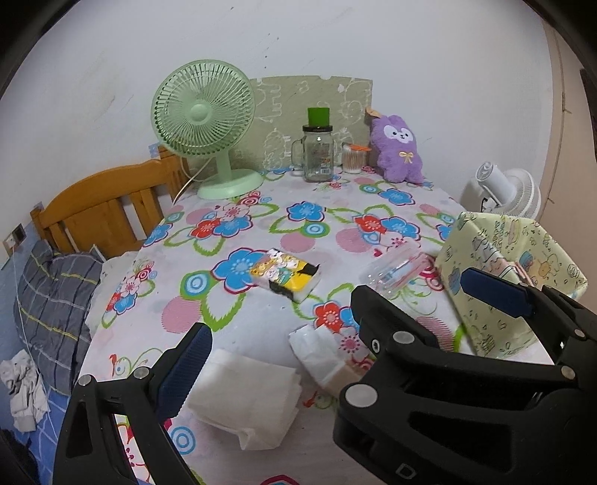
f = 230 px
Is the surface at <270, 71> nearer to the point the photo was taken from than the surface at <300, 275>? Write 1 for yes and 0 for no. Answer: 0
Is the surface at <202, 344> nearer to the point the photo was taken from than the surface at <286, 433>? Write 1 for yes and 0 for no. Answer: 1
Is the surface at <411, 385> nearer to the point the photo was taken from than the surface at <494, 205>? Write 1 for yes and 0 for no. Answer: 1
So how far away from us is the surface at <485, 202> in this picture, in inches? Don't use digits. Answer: twenty-four inches
